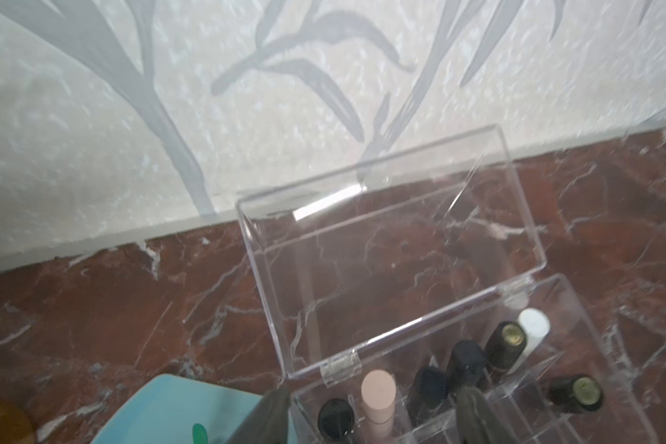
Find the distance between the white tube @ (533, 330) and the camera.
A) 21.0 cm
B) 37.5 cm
A
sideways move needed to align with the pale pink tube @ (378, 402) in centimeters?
right by 0.4 cm
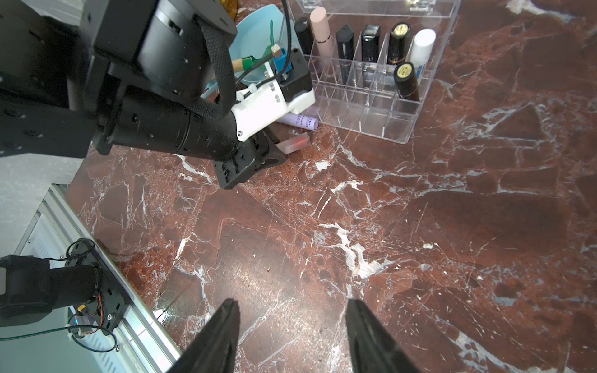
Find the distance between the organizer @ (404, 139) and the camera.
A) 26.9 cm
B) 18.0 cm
A
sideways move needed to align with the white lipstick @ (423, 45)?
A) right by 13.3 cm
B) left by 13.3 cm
A
